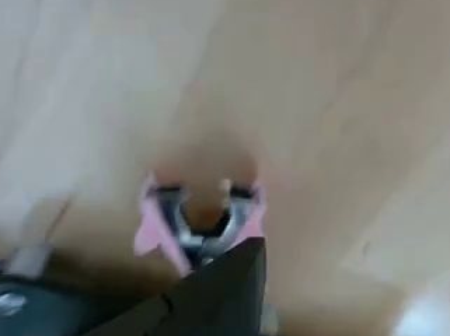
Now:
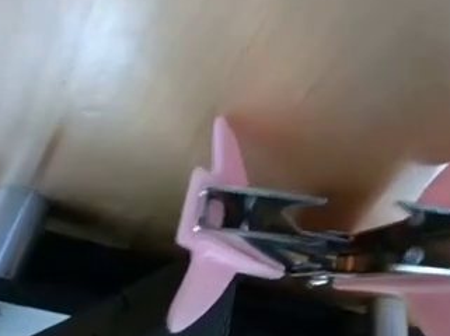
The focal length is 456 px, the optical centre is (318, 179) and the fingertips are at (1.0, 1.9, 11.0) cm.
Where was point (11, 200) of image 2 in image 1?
[33, 251]
